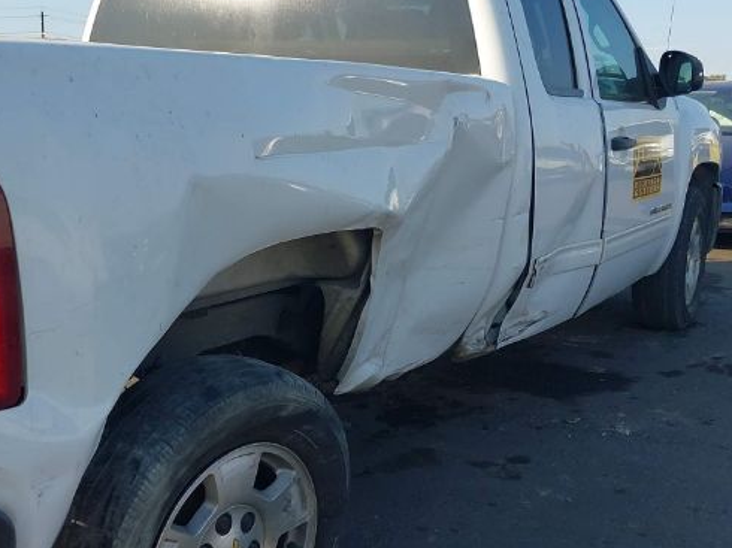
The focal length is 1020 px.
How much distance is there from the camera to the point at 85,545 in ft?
6.71

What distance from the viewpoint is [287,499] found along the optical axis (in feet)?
8.64

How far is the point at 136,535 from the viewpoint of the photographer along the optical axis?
6.85ft

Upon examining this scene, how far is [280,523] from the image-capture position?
263cm

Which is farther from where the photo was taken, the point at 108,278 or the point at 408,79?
the point at 408,79

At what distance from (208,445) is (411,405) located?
2.62 metres

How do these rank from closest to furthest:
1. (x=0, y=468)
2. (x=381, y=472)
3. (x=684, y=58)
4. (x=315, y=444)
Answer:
(x=0, y=468)
(x=315, y=444)
(x=381, y=472)
(x=684, y=58)

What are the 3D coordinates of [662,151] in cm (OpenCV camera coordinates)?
(147, -61, 523)

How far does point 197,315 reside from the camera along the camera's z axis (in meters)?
2.72

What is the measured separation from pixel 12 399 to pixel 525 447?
285 centimetres

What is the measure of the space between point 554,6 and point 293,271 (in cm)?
205

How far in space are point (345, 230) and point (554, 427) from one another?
2.14 m

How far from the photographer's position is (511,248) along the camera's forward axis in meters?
3.58

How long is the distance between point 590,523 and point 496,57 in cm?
165

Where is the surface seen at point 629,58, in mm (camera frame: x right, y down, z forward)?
(1269, -1040, 5056)

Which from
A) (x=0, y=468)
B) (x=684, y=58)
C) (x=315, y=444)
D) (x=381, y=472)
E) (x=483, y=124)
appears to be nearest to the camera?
(x=0, y=468)

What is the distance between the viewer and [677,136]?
553 centimetres

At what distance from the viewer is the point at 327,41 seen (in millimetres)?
3903

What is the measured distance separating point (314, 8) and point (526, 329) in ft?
4.92

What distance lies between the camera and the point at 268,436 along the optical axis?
2469 millimetres

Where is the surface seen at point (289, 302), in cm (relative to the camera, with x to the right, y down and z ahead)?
(-24, 9, 309)

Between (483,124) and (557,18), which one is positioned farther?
(557,18)

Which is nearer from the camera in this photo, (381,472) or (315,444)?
(315,444)
